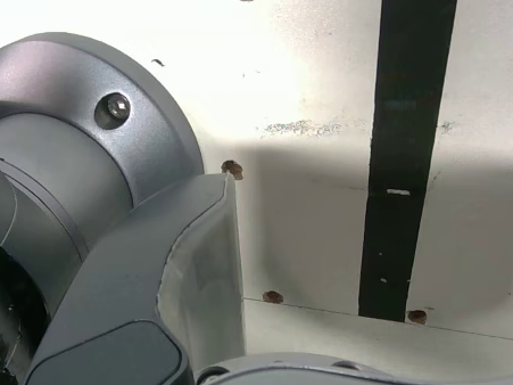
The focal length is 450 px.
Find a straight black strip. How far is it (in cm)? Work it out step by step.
Position in the image: (410, 116)
Edges: (373, 126), (435, 134)
Size in the image = √((435 - 373)² + (134 - 126)²) = 63 px
Actual size ≈ 2.0 cm
Distance from the camera = focal length · actual size / size in the image = 450 · 2.0 / 63 = 14.3 cm
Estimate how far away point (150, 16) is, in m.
0.15
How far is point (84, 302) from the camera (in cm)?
7.9
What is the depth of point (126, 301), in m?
0.08
